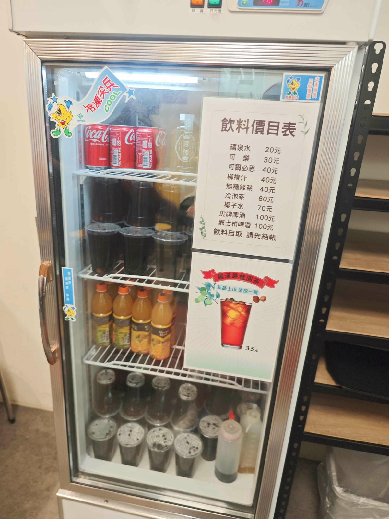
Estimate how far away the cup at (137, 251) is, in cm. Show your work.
Edges: (137, 227), (137, 275)
Real span ≈ 13.2 cm
Span in pixels = 275 − 227 = 48 px
Focal length ≈ 340 px
Depth = focal length × real span / span in pixels = 340 × 13.2 / 48 = 93.5 cm
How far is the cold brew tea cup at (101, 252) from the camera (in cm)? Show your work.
Edges: (103, 222), (100, 275)
Real span ≈ 14.6 cm
Span in pixels = √((103 − 100)² + (275 − 222)²) = 53 px
Depth = focal length × real span / span in pixels = 340 × 14.6 / 53 = 93.7 cm
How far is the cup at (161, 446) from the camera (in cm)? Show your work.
Edges: (163, 426), (154, 470)
Real span ≈ 14.8 cm
Span in pixels = √((163 − 154)² + (470 − 426)²) = 45 px
Depth = focal length × real span / span in pixels = 340 × 14.8 / 45 = 111.8 cm
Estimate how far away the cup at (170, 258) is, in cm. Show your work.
Edges: (170, 231), (170, 279)
Real span ≈ 13.2 cm
Span in pixels = 279 − 231 = 48 px
Depth = focal length × real span / span in pixels = 340 × 13.2 / 48 = 93.5 cm
